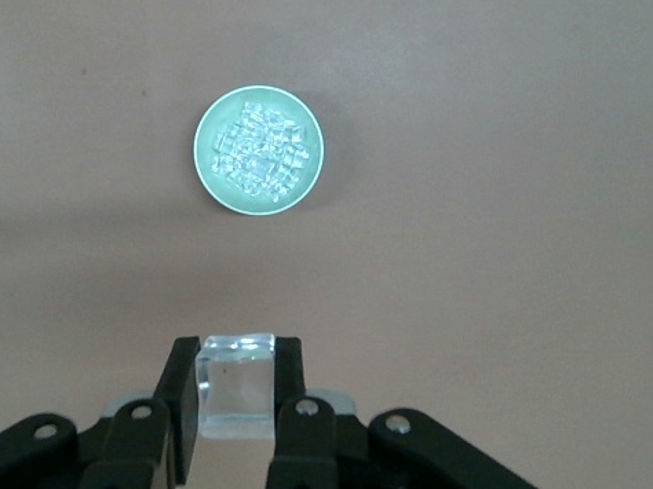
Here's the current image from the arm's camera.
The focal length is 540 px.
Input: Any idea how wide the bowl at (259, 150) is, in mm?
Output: 137 mm.
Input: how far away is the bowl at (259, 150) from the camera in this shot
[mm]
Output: 579 mm.
